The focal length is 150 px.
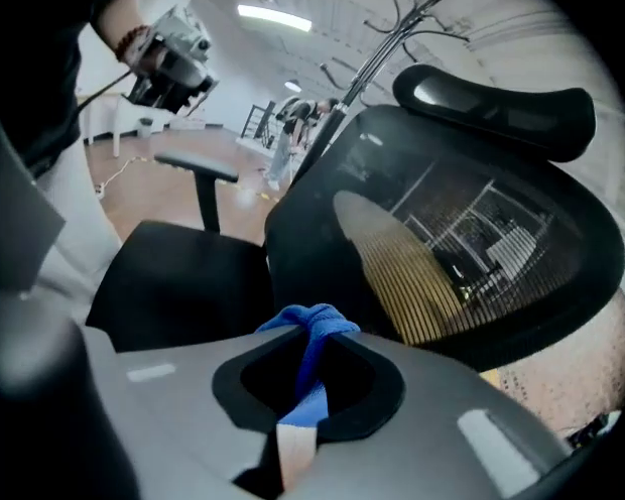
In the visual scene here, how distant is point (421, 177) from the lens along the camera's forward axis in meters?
0.18

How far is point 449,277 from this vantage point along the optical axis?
12.8cm

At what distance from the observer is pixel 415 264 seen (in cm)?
15.9

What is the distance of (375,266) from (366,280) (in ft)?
0.07

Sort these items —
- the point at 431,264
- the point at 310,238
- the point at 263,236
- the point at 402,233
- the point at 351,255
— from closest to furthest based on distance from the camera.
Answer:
the point at 431,264 < the point at 402,233 < the point at 351,255 < the point at 310,238 < the point at 263,236

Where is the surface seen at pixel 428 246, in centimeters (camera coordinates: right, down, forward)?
(13.7, -0.4, 15.3)

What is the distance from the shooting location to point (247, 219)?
53.26 inches

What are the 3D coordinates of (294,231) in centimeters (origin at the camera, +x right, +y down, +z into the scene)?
(-4.0, -4.2, 33.7)

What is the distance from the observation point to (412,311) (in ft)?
0.47

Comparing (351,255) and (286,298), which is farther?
(286,298)

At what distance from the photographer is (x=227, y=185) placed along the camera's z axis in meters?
1.55

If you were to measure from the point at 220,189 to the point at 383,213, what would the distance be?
5.774 feet

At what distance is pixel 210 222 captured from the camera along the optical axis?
438 mm

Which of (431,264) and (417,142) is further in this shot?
(417,142)

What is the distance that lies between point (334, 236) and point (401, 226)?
0.369 feet

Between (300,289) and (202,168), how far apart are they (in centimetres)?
39.0

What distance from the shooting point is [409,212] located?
183 mm
